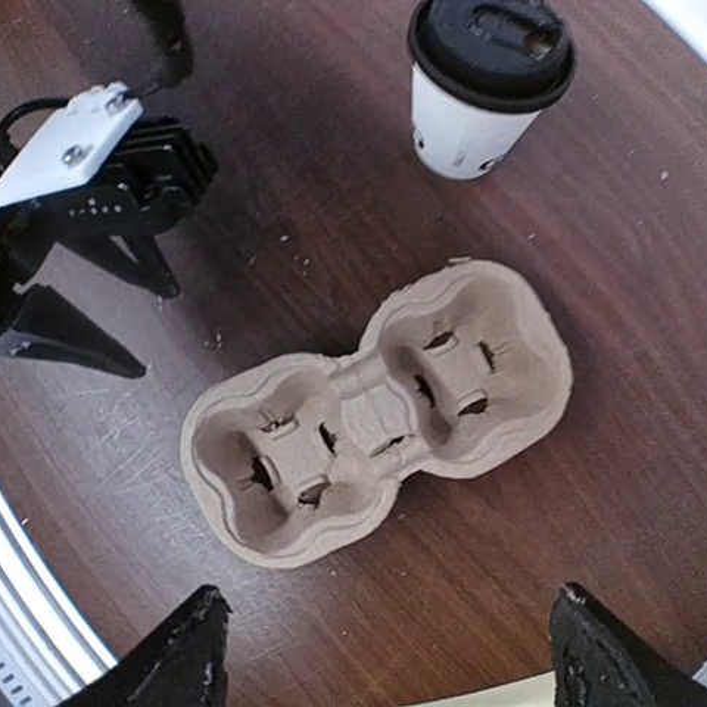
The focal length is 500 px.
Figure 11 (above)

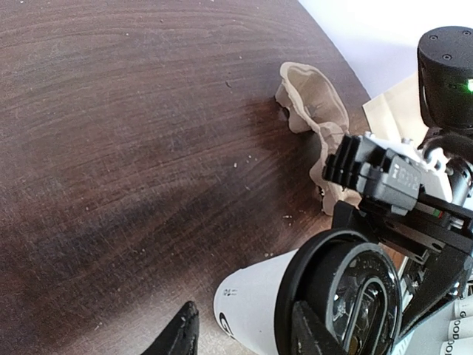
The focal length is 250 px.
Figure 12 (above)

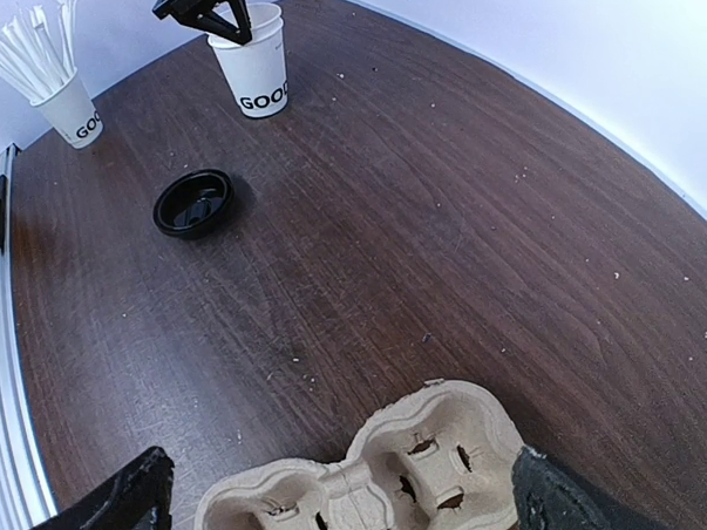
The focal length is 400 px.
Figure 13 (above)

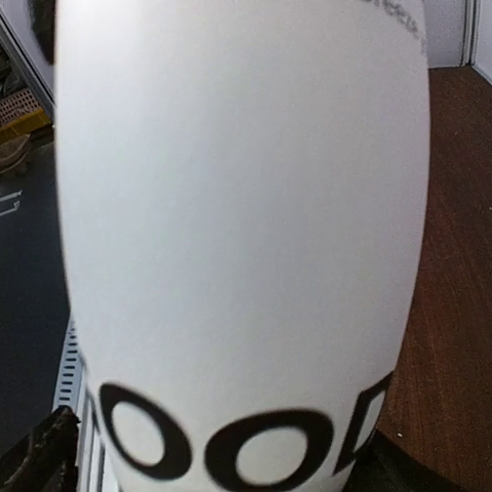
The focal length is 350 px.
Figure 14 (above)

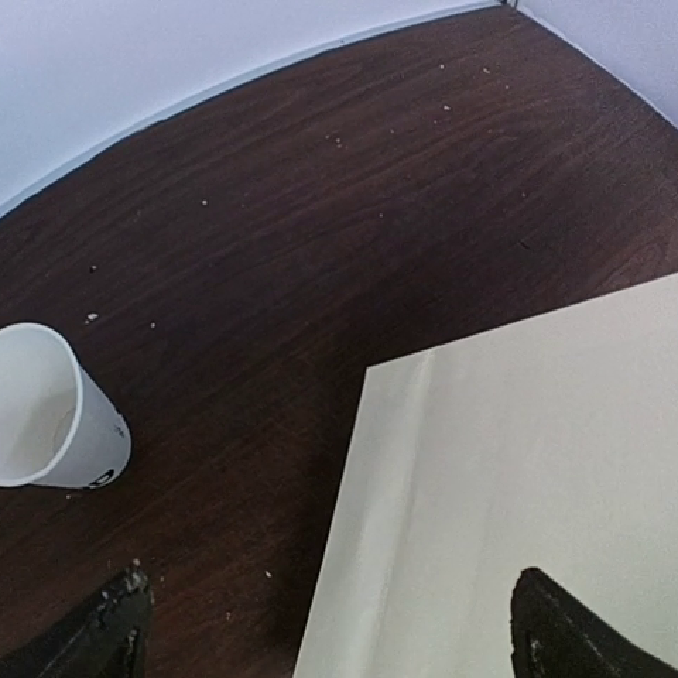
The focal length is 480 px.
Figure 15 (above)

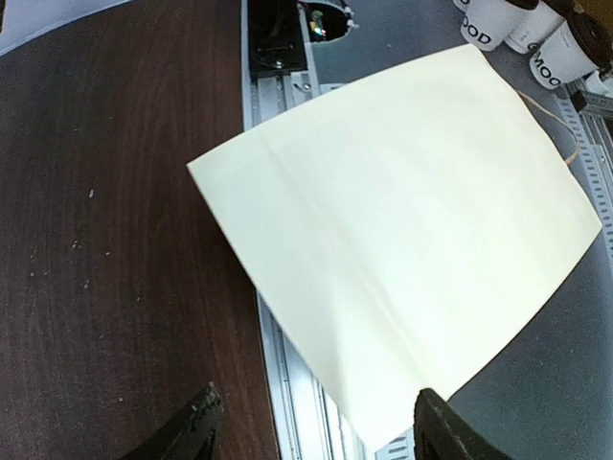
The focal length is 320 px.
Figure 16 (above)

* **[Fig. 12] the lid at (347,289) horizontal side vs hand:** Right
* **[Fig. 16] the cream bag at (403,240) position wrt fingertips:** Right 5.1 cm / up 1.0 cm / forward 10.7 cm
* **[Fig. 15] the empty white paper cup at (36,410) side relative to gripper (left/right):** Left
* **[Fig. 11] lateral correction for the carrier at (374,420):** Left 0.6 cm
